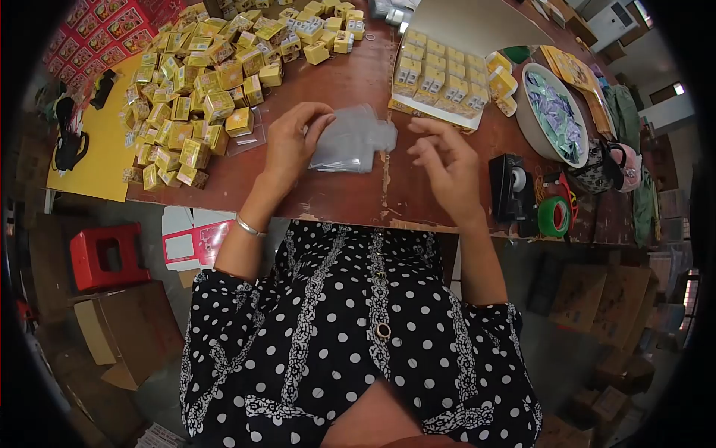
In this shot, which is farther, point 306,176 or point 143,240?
point 143,240

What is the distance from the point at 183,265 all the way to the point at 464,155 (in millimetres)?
1044

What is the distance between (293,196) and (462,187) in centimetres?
29.7

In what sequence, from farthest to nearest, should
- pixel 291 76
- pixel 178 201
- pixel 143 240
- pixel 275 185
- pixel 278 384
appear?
1. pixel 143 240
2. pixel 291 76
3. pixel 178 201
4. pixel 275 185
5. pixel 278 384

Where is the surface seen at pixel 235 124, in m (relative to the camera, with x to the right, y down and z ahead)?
(-0.236, -0.178, 0.381)

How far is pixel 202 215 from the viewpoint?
795 millimetres

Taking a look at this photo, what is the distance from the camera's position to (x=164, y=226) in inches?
30.12

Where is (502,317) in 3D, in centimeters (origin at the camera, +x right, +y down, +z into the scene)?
(24.3, 16.9, 30.0)

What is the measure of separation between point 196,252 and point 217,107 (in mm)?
699

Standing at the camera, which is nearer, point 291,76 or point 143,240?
point 291,76

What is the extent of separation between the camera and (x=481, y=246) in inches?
11.51

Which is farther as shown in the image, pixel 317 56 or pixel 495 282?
pixel 317 56

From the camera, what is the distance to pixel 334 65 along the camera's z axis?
0.447m

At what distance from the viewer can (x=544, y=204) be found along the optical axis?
1.472 feet

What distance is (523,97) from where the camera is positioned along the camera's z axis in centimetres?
41.2

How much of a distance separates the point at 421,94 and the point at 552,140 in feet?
1.303

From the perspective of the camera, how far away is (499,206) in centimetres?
43.7

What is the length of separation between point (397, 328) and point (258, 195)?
0.249 metres

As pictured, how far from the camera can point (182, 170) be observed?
1.138 ft

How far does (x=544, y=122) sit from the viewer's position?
424 mm

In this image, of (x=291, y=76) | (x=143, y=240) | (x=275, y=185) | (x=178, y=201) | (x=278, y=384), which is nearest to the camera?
(x=278, y=384)

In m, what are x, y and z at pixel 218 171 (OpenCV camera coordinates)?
(-0.282, -0.090, 0.403)

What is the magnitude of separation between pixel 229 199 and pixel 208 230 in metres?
0.511
